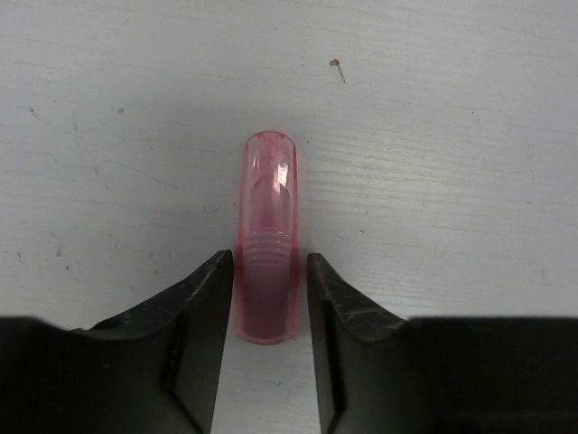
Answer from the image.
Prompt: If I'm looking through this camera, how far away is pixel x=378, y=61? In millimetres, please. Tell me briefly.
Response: Estimated at 139 millimeters.

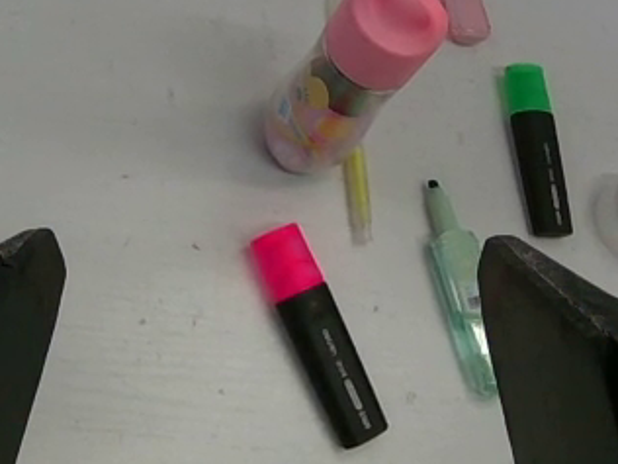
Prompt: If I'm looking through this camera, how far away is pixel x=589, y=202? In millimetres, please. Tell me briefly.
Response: Estimated at 458 millimeters.

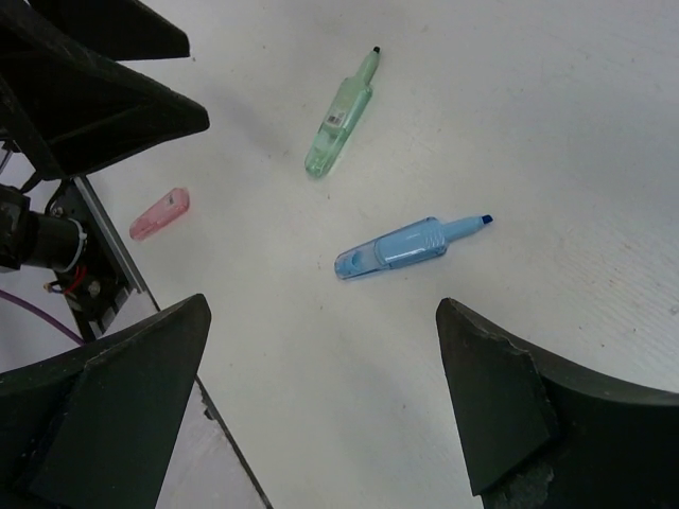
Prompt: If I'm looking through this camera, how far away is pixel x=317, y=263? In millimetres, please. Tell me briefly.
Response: Estimated at 333 millimeters.

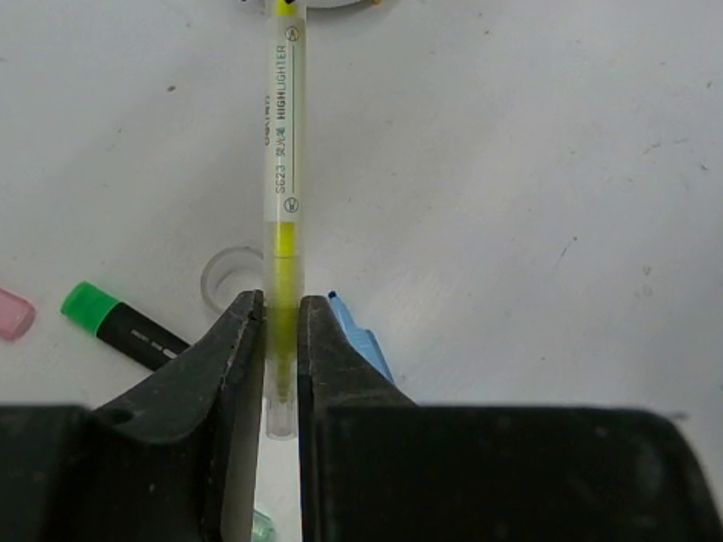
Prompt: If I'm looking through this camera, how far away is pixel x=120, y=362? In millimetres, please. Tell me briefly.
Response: Estimated at 373 millimeters.

